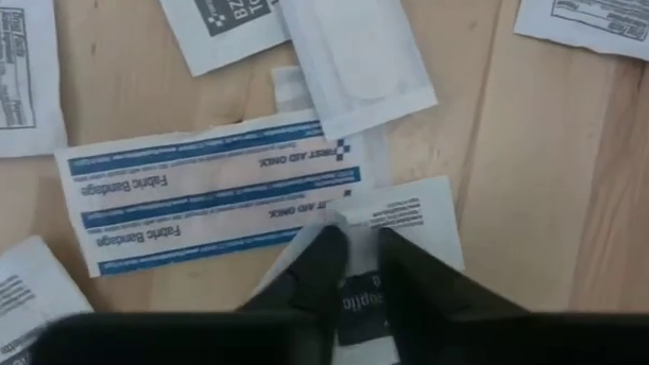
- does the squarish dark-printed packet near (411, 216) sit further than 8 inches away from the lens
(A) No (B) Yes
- (A) No
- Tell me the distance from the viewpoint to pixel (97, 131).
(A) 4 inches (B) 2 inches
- (A) 4 inches
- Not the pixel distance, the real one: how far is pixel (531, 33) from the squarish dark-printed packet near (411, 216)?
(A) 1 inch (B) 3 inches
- (B) 3 inches
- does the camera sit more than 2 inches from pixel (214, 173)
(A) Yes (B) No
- (A) Yes
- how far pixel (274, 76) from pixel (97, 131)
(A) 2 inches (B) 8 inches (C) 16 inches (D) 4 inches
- (A) 2 inches
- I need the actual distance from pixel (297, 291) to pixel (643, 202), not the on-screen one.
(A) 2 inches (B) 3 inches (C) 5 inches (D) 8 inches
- (C) 5 inches
